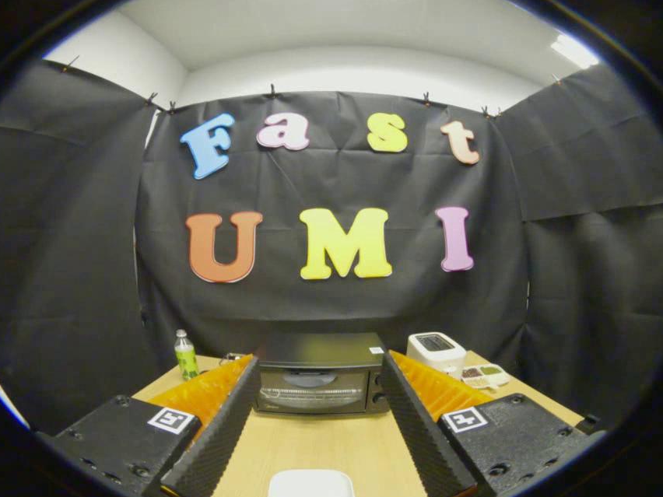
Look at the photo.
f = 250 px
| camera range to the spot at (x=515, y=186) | 105.4 centimeters |
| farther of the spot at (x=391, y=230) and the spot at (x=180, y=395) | the spot at (x=391, y=230) |
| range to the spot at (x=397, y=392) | 10.4 centimeters |
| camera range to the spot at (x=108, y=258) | 68.5 centimeters |
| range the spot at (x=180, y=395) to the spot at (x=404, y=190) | 109.1 centimeters |
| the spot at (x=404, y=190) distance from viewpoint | 103.8 centimeters |
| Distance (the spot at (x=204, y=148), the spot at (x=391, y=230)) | 94.2 centimeters |
